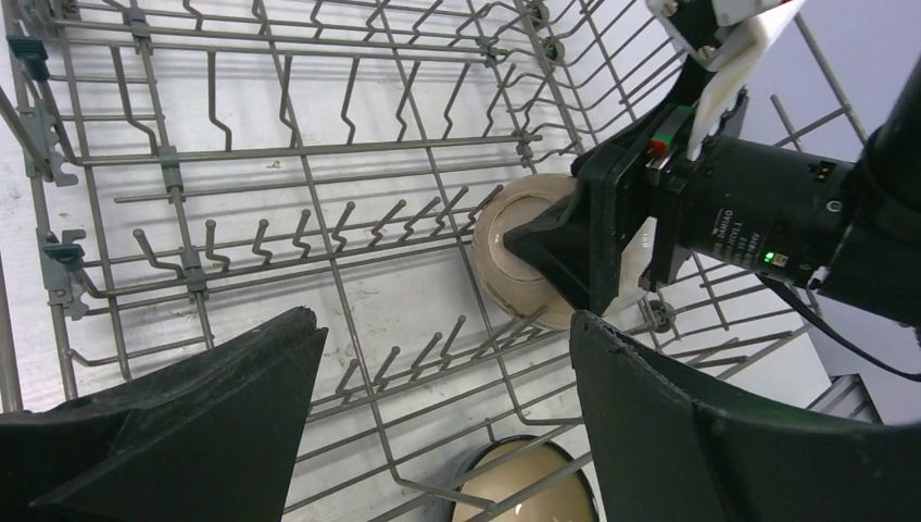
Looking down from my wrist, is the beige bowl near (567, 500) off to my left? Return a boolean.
False
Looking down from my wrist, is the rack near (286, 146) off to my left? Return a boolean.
True
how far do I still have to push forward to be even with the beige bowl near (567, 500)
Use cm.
About 0.6 cm
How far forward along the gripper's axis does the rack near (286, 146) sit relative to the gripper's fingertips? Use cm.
About 24.0 cm
